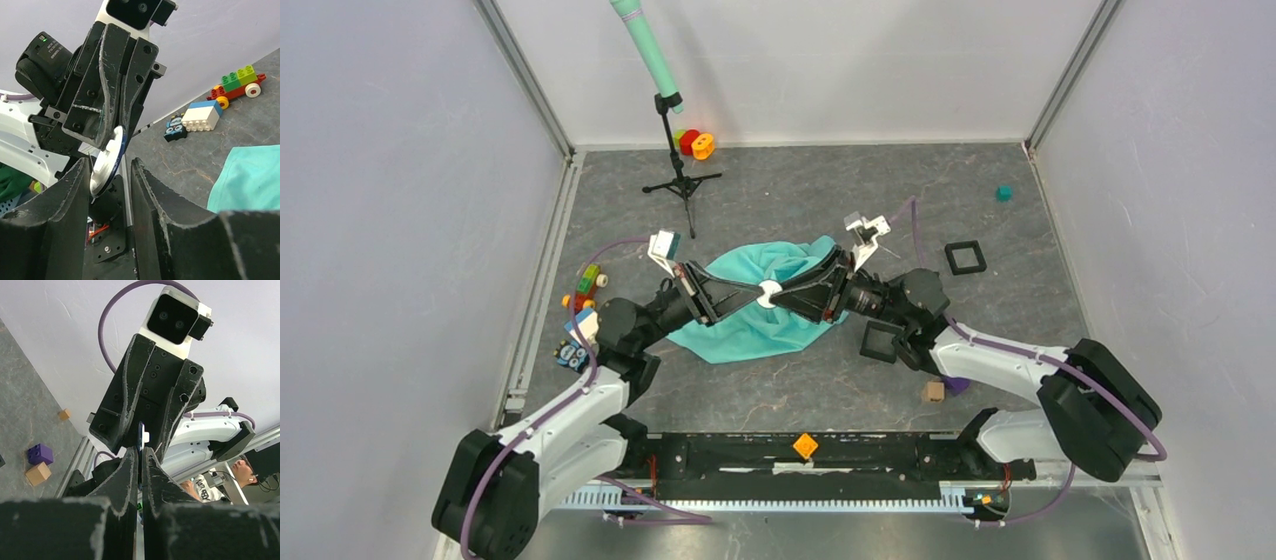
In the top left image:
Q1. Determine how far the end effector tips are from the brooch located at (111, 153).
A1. about 0.3 inches

